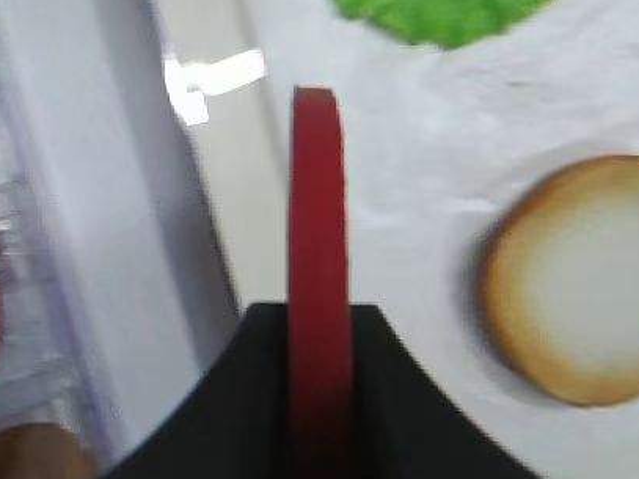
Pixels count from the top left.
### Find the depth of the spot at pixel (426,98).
~29.4cm

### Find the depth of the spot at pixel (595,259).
~29.7cm

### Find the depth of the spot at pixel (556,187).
~29.2cm

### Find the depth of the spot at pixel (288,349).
~9.9cm

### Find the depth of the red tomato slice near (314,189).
~10.3cm

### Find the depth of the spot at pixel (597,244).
~29.5cm

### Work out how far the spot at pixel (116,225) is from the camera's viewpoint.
~28.8cm

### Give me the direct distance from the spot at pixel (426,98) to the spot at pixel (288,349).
~21.2cm

